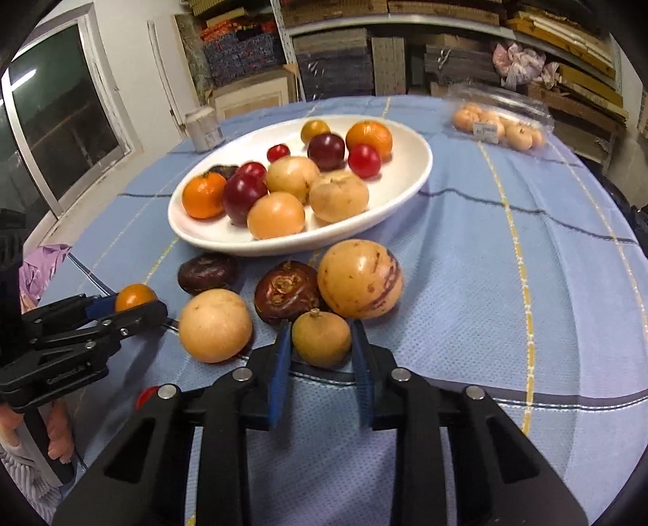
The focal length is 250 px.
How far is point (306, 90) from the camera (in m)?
1.140
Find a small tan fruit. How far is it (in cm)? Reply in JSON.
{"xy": [321, 338], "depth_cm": 11.0}
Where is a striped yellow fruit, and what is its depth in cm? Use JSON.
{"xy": [359, 278], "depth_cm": 11.2}
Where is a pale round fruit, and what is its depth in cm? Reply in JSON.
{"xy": [216, 325], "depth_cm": 12.1}
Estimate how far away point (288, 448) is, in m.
0.097
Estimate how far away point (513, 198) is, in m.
0.181
